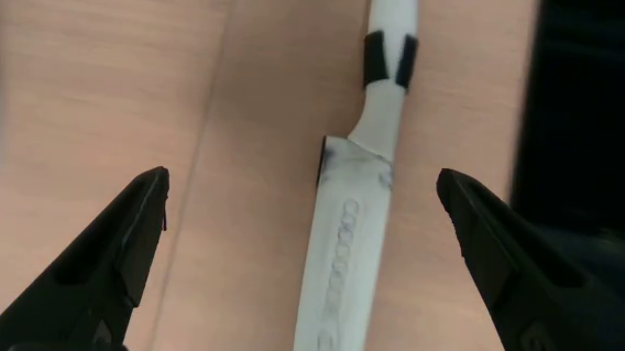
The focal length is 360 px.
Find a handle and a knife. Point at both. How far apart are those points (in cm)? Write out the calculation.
Handle: at (392, 42), depth ≈ 23.2 cm
Knife: at (354, 177), depth ≈ 22.6 cm
Difference in the image plane ≈ 9.1 cm
Depth difference = 23.2 − 22.6 = 0.6 cm
Straight-line distance = √(difference in the image plane² + depth difference²) = √(9.1² + 0.6²) = 9.1 cm
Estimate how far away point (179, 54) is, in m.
0.253
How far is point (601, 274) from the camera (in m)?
0.231
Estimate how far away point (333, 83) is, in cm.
25.0
